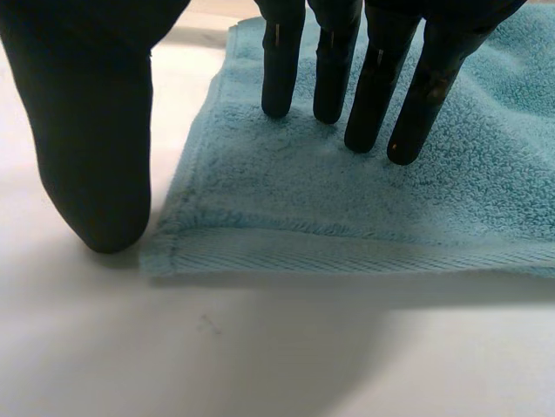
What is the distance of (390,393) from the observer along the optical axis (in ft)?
0.48

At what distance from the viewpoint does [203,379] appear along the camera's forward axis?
0.474 ft

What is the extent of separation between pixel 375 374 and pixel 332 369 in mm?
19

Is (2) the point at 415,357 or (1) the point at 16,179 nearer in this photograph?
(2) the point at 415,357

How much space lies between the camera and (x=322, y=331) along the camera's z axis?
16.2cm

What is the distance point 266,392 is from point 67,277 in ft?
0.37

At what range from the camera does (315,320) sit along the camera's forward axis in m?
0.17

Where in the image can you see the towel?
(347, 199)

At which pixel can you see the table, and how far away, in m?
[261,349], 0.154 m

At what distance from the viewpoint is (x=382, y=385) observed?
148 millimetres

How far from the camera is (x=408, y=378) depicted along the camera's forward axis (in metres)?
0.15

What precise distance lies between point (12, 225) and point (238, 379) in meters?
0.15

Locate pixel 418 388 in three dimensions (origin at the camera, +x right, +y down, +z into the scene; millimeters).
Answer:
(61, 77, 147)

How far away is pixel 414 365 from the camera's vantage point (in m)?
0.15

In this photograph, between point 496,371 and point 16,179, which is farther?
point 16,179

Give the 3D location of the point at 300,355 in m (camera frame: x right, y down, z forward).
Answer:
(0.010, 0.066, 0.154)

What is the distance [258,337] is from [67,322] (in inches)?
3.49

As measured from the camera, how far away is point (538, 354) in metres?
0.16
